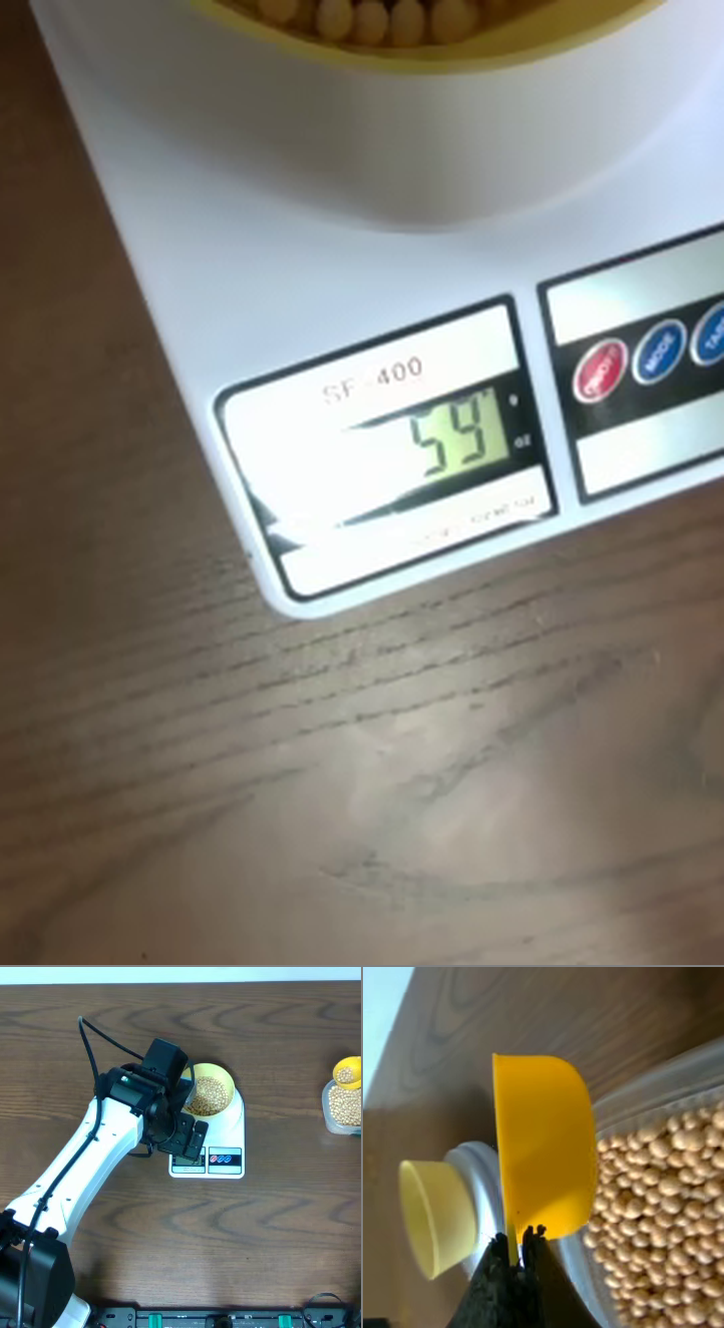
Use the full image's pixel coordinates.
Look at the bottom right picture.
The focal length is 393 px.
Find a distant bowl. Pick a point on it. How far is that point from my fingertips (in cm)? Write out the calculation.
Where the fingertips would meet: pixel (507, 1273), depth ≈ 9.5 cm
Distant bowl: pixel (432, 1216), depth ≈ 33.9 cm
Ahead = object depth − fingertip depth = 33.9 − 9.5 = 24.4 cm
Right of the fingertips ≈ -6.5 cm
Down from the fingertips ≈ 4.0 cm
Distance = √(ahead² + right² + down²) = √(24.4² + (-6.5)² + 4.0²) = 25.6 cm
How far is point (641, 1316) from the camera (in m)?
0.166
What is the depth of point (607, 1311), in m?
0.176
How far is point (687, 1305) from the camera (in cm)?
15.3
